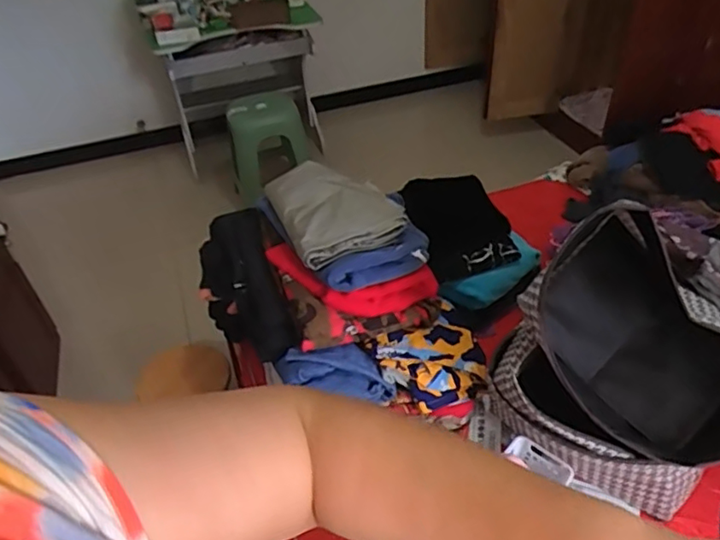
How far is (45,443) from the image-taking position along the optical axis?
0.250 meters

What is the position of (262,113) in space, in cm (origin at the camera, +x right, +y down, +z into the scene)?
(-38.5, -62.3, 233.3)

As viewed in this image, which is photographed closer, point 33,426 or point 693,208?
point 33,426

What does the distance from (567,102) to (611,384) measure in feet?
6.119

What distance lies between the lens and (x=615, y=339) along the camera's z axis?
110.8 cm

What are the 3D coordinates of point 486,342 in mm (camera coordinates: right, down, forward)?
(306, 174, 1404)

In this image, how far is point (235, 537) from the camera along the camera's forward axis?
33.9 centimetres

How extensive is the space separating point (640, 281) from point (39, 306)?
5.623 feet

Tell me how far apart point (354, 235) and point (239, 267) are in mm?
327

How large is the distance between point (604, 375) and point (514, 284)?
14.18 inches

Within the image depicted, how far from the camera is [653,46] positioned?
1.873m

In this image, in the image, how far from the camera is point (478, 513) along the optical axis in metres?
0.340

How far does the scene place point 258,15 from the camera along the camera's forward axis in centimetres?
237.6

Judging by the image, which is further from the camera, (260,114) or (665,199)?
(260,114)

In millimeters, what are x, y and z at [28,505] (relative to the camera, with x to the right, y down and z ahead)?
(-126, 90, 227)

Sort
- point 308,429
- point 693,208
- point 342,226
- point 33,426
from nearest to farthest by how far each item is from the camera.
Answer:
1. point 33,426
2. point 308,429
3. point 342,226
4. point 693,208

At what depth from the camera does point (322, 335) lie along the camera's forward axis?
120.8cm

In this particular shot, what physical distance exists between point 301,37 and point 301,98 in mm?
453

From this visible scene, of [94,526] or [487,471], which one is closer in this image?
[94,526]

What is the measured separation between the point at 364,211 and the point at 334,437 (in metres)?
0.930

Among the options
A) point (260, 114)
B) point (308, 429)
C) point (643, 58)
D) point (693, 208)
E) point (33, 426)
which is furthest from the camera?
point (260, 114)

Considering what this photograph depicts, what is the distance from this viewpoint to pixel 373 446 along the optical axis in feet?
1.233

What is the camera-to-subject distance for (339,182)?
4.459 feet
